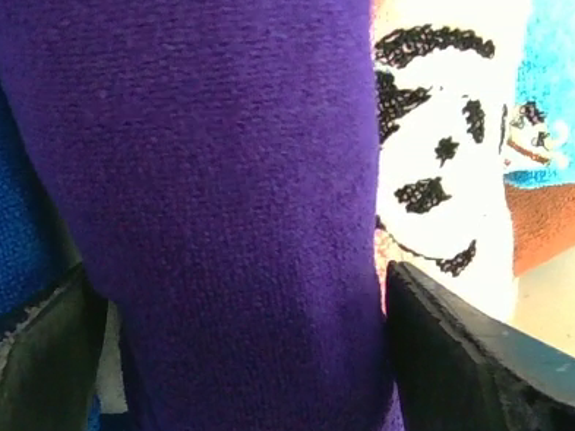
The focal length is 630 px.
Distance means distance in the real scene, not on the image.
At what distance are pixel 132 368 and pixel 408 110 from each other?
0.084 metres

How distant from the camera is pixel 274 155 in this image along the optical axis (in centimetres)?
10.4

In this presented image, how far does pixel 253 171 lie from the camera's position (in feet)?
0.340

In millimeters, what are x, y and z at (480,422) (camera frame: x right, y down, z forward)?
(27, 30, 93)

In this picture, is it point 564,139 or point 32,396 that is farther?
point 564,139

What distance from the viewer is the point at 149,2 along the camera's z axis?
0.092 meters

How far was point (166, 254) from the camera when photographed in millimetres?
108

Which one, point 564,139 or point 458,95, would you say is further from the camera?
point 564,139

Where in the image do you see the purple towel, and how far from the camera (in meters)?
(199, 138), 0.100 meters

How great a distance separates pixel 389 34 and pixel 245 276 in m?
0.066

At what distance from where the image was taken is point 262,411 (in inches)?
4.86

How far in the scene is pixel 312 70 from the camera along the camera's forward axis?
0.102m

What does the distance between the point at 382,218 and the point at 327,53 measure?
61mm

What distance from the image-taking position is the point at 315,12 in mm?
99

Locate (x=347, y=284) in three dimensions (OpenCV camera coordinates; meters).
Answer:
(0.011, 0.013, 0.120)

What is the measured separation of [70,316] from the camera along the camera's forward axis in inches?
4.58

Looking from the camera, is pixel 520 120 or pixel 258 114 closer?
pixel 258 114

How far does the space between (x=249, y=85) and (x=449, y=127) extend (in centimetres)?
7.0
